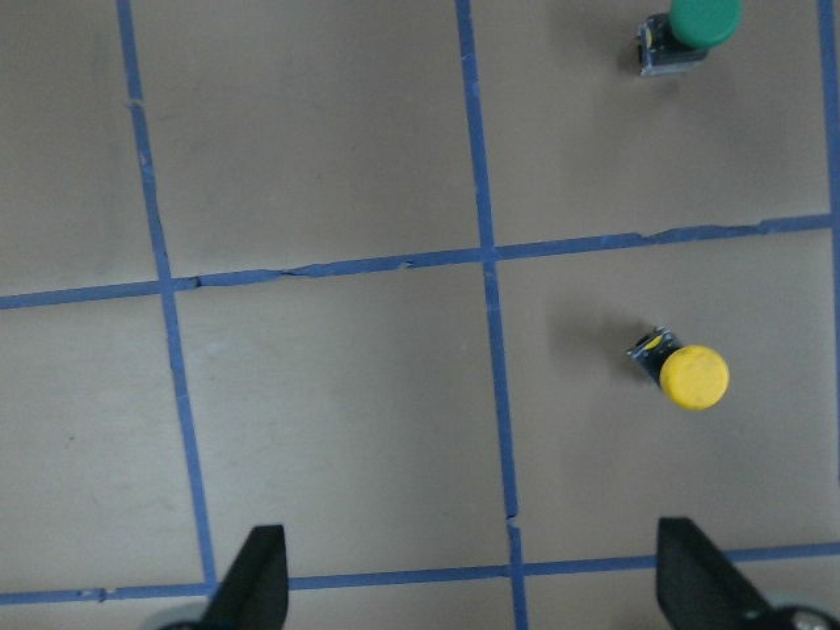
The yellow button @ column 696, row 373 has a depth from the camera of 36 centimeters.
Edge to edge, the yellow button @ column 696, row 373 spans 4 centimeters.
